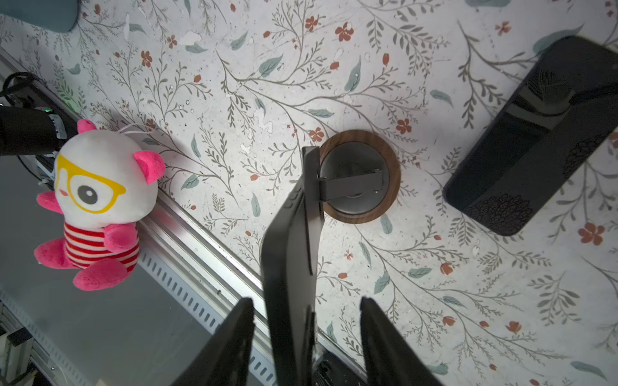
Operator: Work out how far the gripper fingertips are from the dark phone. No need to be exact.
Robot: I estimate 24 cm.
